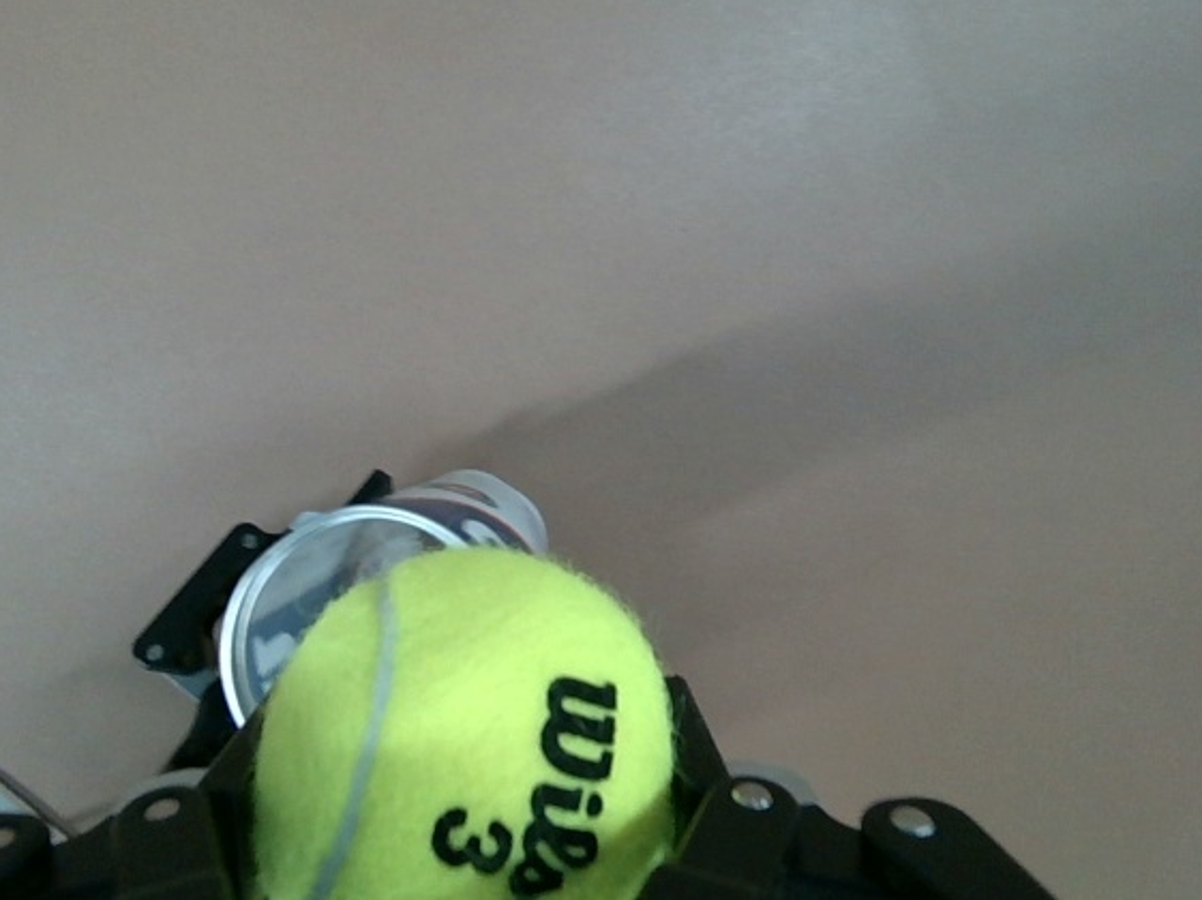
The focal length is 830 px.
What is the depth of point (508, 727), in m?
0.11
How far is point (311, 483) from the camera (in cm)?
40.7
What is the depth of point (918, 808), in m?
0.10
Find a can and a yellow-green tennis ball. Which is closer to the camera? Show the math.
Can: pixel (337, 549), depth ≈ 23.1 cm
Yellow-green tennis ball: pixel (466, 748), depth ≈ 10.6 cm
Comparison: 10.6 < 23.1
Closer to the camera: yellow-green tennis ball
